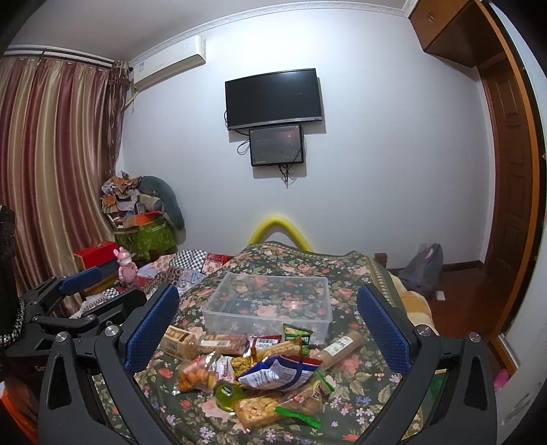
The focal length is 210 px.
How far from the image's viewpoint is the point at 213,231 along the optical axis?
183.4cm

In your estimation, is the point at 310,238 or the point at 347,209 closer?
the point at 347,209

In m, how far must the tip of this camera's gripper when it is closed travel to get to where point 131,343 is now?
0.088

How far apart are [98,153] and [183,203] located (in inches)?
42.25

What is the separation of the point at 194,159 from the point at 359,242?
1557 mm

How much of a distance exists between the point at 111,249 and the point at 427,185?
2.273 m

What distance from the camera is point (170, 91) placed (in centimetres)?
156.9

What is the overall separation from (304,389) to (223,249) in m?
1.688

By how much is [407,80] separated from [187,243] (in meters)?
2.463

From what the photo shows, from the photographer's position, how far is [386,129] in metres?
1.289

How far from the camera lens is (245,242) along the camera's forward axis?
179.5cm

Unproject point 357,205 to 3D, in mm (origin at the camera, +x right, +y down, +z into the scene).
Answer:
(685, -162, 1508)

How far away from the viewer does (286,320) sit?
1.188 feet

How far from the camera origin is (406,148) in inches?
50.67

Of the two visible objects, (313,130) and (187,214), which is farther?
(187,214)

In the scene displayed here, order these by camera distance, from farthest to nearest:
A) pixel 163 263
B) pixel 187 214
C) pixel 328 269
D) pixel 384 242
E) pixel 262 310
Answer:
1. pixel 187 214
2. pixel 384 242
3. pixel 163 263
4. pixel 328 269
5. pixel 262 310

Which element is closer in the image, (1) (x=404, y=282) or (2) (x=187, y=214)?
(1) (x=404, y=282)

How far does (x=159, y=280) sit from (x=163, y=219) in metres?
0.811

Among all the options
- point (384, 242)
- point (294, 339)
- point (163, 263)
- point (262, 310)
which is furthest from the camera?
point (384, 242)

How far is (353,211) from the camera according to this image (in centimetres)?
152.7

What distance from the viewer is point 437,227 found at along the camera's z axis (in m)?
1.374

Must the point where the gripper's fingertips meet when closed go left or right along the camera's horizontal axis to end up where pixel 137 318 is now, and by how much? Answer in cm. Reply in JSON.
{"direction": "left", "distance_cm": 5.8}

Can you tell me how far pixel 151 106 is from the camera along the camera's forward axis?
164.9 cm

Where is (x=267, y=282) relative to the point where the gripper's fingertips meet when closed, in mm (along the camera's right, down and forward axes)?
(-1, 103, 390)

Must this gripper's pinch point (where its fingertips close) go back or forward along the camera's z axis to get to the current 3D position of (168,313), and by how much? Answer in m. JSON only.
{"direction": "back", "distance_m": 0.036}

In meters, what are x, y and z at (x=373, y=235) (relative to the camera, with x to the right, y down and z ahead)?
(0.844, 0.068, 1.540)

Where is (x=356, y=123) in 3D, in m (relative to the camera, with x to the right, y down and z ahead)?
(0.662, -0.768, 1.338)
